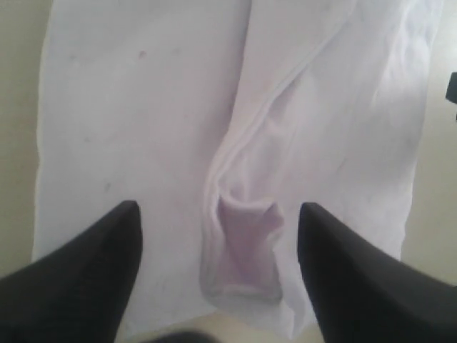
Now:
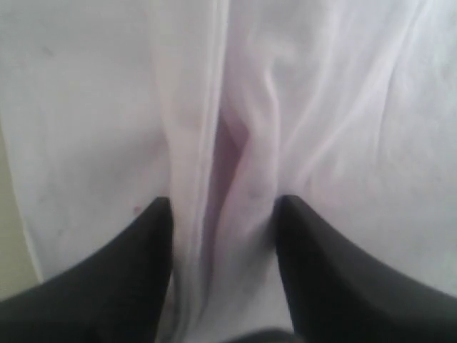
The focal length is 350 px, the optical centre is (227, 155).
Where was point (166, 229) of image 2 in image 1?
on the gripper
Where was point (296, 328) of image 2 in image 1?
on the gripper
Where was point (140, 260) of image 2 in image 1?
on the gripper
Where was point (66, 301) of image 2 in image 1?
on the gripper
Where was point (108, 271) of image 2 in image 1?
on the gripper
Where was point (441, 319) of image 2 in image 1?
on the gripper
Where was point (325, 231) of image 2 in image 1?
on the gripper
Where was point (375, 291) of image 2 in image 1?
on the gripper
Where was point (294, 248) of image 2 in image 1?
on the gripper
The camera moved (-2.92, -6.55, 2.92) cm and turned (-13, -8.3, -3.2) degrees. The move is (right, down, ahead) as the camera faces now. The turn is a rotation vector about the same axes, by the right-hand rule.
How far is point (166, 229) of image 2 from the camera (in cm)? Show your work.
Same point in image 1: it moves with the camera, so can't triangulate
Depth by eye ≈ 11.5 cm
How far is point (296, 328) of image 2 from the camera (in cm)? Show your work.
Same point in image 1: it moves with the camera, so can't triangulate
Depth by eye ≈ 9.2 cm
